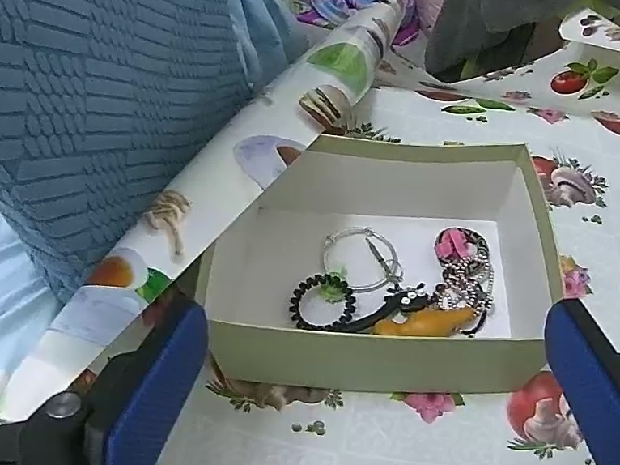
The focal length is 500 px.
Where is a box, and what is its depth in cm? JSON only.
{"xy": [401, 189], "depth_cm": 44.5}
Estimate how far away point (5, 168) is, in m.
0.20
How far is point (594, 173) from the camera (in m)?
0.54
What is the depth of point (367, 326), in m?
0.39
